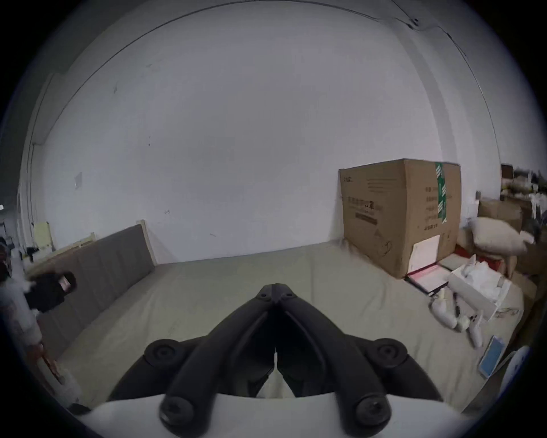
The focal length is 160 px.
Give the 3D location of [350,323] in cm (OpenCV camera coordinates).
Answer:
(24.1, 32.4, 40.1)

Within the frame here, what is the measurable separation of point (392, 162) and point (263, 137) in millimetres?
771

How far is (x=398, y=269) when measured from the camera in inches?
21.09

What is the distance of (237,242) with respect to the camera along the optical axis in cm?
109.9

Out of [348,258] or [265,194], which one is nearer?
[348,258]

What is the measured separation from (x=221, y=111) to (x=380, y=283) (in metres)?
1.336

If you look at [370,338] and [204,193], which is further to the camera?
[204,193]

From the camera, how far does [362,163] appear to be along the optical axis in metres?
1.025

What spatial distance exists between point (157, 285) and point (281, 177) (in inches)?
40.73

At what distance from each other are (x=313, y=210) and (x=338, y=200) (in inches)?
7.86

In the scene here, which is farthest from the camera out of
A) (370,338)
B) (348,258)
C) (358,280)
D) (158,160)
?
(158,160)

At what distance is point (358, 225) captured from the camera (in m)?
0.888

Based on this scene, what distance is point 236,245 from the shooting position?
1.103m

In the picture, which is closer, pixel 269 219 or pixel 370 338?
pixel 370 338

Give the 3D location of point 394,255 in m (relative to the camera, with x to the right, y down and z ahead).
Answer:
(0.528, 0.157, 0.566)

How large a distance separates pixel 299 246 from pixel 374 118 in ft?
3.832

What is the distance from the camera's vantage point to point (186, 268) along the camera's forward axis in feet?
3.207

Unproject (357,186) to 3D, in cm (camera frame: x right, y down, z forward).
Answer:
(48.0, -18.4, 82.8)

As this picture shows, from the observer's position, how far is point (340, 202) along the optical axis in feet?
3.534

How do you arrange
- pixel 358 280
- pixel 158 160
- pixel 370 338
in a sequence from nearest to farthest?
1. pixel 370 338
2. pixel 358 280
3. pixel 158 160

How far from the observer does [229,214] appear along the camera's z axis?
1.061 metres

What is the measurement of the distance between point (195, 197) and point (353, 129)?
1236mm

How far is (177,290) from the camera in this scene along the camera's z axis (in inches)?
27.79
